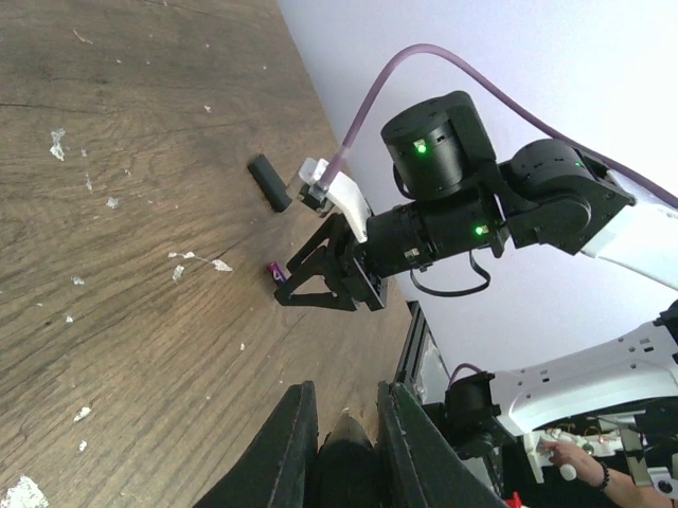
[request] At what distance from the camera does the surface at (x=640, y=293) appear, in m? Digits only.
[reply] 0.707
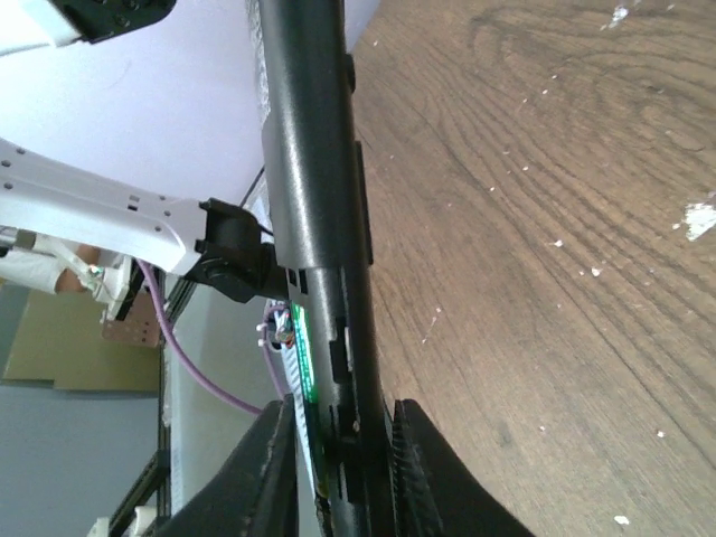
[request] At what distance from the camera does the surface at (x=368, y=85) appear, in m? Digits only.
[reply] 0.543
